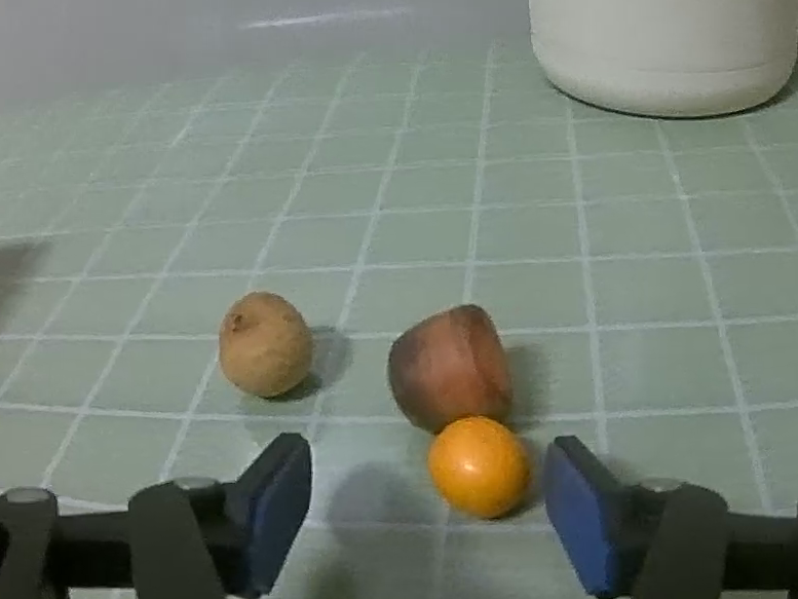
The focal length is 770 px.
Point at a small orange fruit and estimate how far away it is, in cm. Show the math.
Location: (475, 460)
Edge pixels: (442, 429), (516, 503)
Size in the image = √((516 − 442)² + (503 − 429)²) = 105 px
Actual size ≈ 2.3 cm
Distance from the camera = focal length × actual size / size in the image = 770 × 2.3 / 105 = 16.9 cm
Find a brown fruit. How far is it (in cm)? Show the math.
Location: (446, 368)
Edge pixels: (389, 379), (507, 358)
Size in the image = √((507 − 389)² + (379 − 358)²) = 120 px
Actual size ≈ 2.7 cm
Distance from the camera = focal length × actual size / size in the image = 770 × 2.7 / 120 = 17.3 cm
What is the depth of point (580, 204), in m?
0.268
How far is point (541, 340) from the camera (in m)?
0.213
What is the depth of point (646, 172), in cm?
28.0
